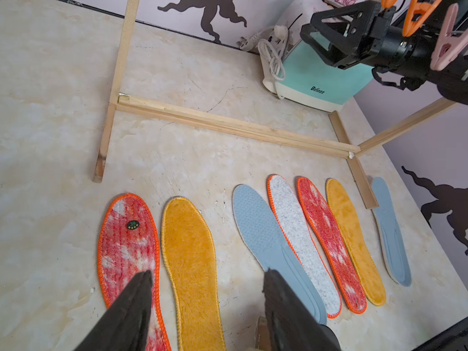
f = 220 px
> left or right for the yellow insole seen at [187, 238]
I'd say left.
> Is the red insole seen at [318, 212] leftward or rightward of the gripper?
My answer: right.
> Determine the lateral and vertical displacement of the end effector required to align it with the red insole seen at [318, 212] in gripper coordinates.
The sideways and vertical offset from the gripper's axis to the red insole seen at [318, 212] is 9.2 in right and 8.4 in down.
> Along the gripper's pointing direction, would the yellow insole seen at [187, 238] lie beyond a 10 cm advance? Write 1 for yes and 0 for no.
1
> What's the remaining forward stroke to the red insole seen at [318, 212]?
Estimated 11.8 in.
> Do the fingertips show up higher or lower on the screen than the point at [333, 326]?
In the shot, the fingertips appear higher than the point at [333, 326].
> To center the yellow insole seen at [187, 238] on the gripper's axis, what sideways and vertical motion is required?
The gripper should go 1.0 in left and 6.5 in down.
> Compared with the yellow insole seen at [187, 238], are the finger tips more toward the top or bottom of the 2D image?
The finger tips are closer to the bottom edge than the yellow insole seen at [187, 238].
